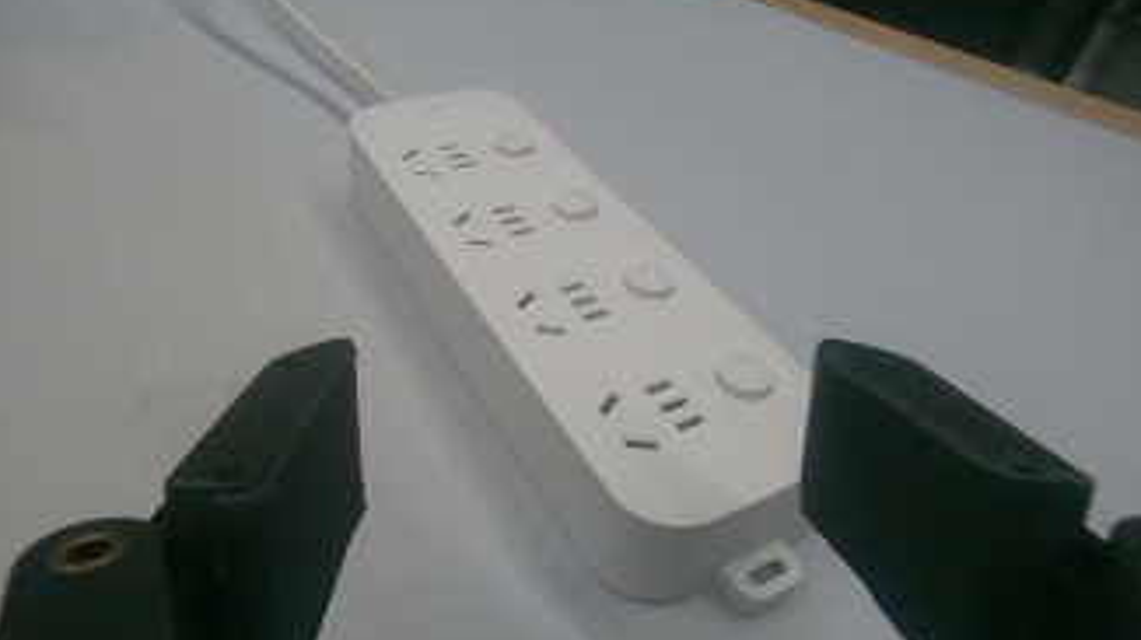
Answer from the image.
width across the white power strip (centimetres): 7.1
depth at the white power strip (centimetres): 17.9
